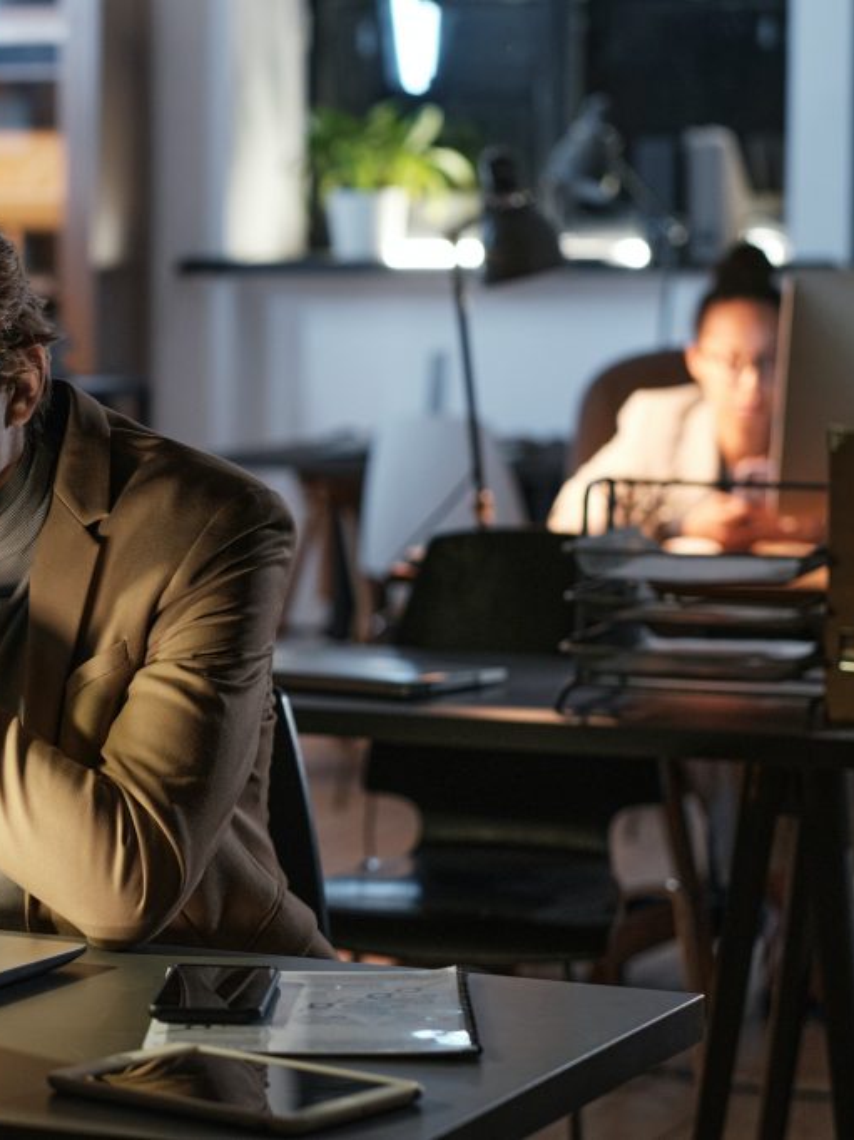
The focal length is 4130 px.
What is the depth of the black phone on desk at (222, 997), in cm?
236.1
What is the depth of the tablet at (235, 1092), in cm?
203.9
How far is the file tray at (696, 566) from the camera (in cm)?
438.8
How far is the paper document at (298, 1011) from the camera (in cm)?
228.8
